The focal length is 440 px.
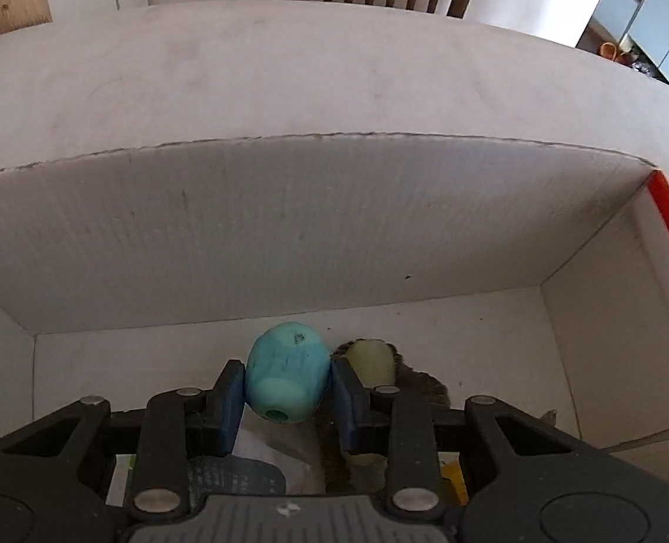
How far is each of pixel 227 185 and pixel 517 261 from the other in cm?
14.0

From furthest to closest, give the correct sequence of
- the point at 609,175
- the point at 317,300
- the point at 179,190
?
1. the point at 317,300
2. the point at 609,175
3. the point at 179,190

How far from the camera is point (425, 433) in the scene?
0.269ft

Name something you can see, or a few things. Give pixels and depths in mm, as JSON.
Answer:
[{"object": "teal egg-shaped toy", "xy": [286, 379], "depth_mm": 132}, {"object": "red-edged cardboard box", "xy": [232, 226], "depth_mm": 137}, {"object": "table", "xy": [291, 73], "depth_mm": 287}]

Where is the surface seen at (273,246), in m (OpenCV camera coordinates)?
(-0.021, -0.009, 0.151)

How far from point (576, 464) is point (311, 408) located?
0.086 meters

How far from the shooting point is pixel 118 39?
0.287 m

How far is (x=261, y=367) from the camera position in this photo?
136 millimetres

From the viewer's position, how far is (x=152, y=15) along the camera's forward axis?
0.306 m

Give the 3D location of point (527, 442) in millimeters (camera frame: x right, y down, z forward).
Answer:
(43, 37, 84)

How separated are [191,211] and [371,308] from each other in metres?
0.110

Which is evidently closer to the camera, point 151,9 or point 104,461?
point 104,461

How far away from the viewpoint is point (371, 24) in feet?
1.101

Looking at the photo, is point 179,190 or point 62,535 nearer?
point 62,535

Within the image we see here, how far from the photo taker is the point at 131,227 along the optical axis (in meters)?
0.126

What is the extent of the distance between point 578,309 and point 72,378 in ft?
0.812

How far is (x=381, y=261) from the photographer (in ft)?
0.575

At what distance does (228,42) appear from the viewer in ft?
0.973
